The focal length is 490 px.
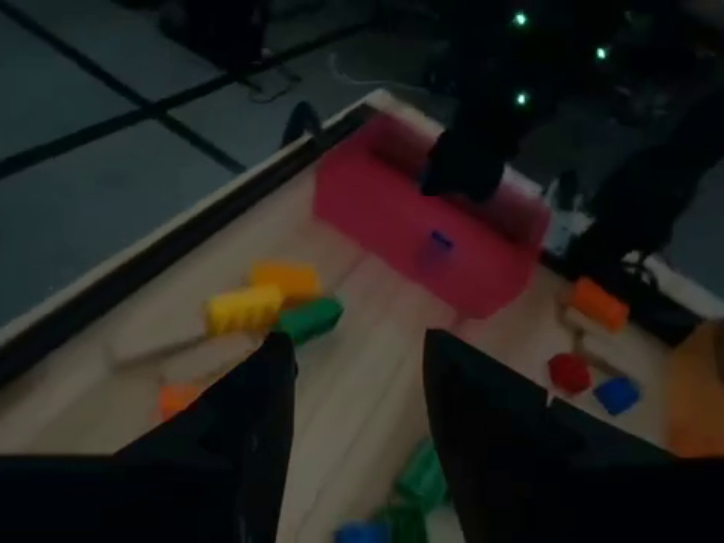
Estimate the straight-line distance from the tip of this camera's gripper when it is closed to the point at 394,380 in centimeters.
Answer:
35.2

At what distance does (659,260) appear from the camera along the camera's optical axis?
0.76m

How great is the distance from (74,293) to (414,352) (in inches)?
12.04

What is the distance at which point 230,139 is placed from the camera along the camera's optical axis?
1957mm

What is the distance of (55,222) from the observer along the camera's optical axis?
1397 mm

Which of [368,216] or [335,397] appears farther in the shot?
[368,216]

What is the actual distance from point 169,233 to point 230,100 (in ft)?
6.18

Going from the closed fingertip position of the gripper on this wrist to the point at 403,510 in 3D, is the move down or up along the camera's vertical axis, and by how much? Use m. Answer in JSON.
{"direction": "down", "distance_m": 0.151}

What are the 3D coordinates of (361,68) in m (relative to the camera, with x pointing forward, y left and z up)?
(2.781, 0.010, 1.149)

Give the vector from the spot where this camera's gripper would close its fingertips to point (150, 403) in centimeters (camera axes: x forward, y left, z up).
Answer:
(24.2, 15.9, -7.9)

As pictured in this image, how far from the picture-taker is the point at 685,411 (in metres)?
0.53

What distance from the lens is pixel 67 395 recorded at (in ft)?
1.09

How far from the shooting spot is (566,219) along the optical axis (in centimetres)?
70.8

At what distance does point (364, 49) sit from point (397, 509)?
304.3 centimetres

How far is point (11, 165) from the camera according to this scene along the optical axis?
57.95 inches

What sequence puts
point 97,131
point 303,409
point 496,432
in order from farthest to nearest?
point 97,131
point 303,409
point 496,432

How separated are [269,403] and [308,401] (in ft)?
1.13

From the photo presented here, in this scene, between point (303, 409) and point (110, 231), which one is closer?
point (303, 409)

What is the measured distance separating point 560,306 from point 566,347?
0.06 meters

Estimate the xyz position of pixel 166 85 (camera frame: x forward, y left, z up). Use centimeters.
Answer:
(206.6, 85.3, 81.3)

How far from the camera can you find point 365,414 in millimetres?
417

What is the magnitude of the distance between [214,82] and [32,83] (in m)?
0.75

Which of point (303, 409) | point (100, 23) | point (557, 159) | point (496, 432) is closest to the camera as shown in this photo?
point (496, 432)

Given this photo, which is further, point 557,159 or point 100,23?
point 557,159

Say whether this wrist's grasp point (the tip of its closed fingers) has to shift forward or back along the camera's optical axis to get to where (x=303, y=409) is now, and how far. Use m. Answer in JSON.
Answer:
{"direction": "forward", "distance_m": 0.288}

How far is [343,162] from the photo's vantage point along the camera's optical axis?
600mm

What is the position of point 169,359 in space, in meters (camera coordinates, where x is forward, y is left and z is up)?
(0.373, 0.152, -0.070)
